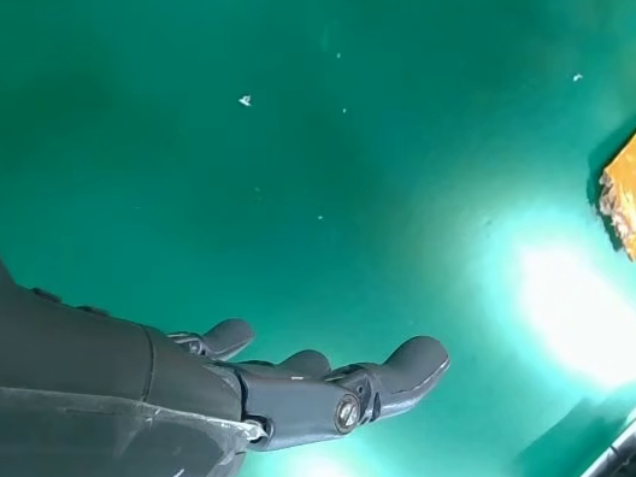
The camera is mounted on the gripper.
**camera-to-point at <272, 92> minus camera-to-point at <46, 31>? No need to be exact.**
5 centimetres

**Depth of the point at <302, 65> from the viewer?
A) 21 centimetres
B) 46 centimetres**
A

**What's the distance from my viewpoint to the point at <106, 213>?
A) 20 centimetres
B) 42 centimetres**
A

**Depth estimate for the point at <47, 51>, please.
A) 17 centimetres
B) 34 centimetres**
A

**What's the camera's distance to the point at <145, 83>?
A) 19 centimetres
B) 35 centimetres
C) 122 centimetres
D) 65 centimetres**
A

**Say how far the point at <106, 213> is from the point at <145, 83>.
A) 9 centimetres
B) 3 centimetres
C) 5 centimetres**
C

